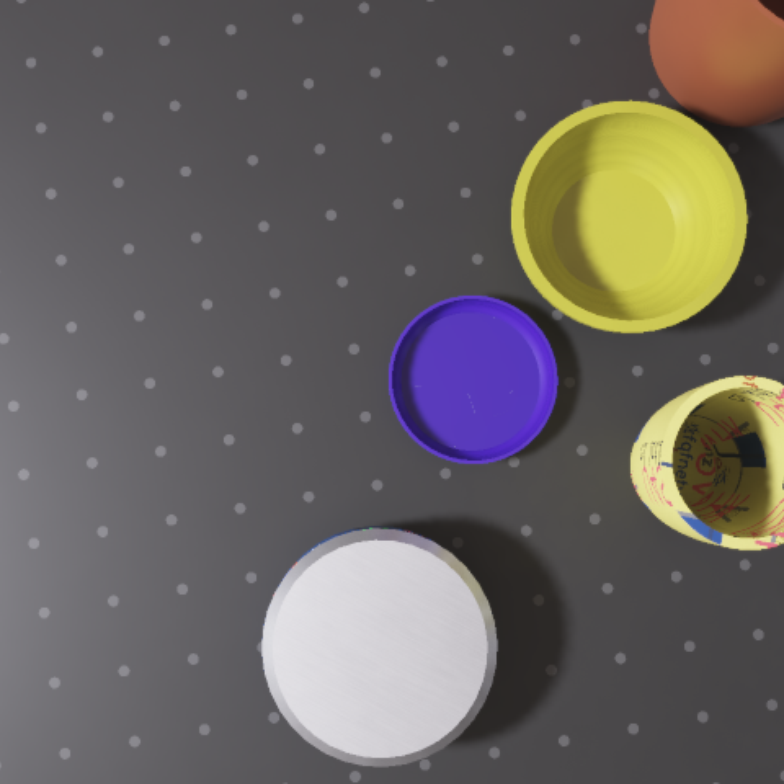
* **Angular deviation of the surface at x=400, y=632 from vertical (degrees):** 90
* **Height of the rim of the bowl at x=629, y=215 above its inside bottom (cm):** 3
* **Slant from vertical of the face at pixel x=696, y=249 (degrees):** 40
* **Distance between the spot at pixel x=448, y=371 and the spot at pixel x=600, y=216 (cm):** 9
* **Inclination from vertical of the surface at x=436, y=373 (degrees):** 90
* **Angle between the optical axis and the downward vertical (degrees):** 5
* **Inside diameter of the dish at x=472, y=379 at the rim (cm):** 6
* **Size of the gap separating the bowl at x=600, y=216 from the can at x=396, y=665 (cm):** 10
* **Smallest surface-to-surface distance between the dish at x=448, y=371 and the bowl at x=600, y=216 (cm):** 1
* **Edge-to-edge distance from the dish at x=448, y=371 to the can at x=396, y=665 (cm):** 3
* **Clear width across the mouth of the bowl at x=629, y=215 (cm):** 8
